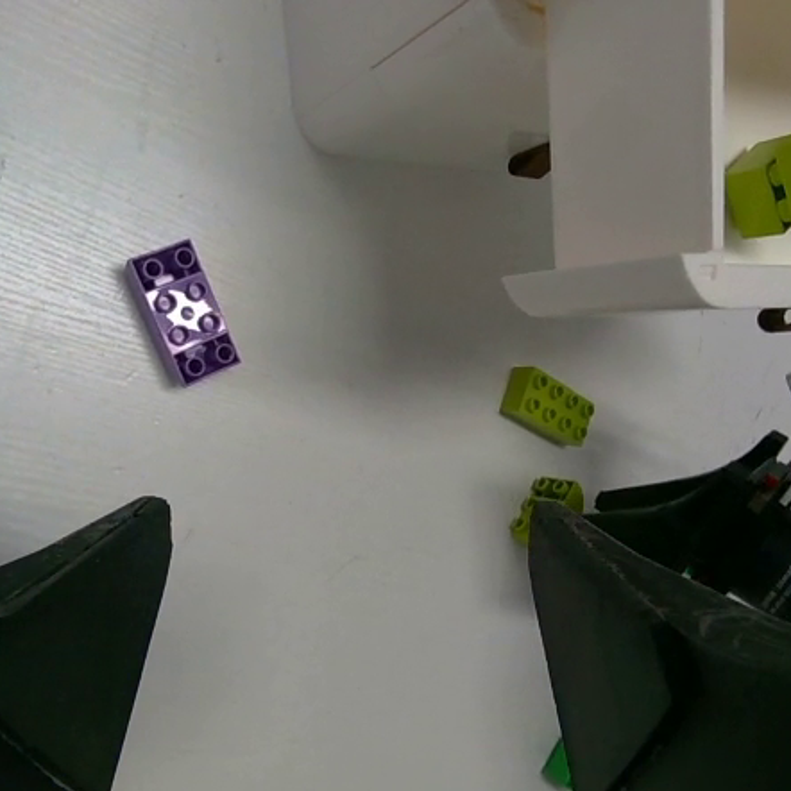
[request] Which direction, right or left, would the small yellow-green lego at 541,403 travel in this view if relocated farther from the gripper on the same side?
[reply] Right.
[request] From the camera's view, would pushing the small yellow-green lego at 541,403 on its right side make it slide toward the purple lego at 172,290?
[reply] Yes.
